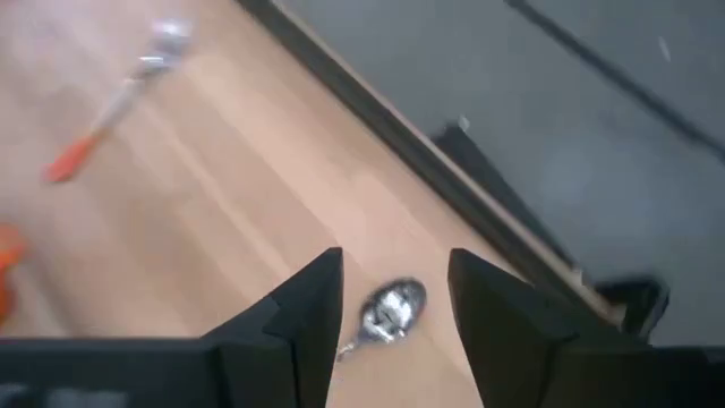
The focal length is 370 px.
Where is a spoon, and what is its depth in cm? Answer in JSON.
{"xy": [172, 30], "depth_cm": 40.6}
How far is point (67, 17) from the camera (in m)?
0.41
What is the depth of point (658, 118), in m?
1.30
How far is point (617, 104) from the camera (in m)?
1.32
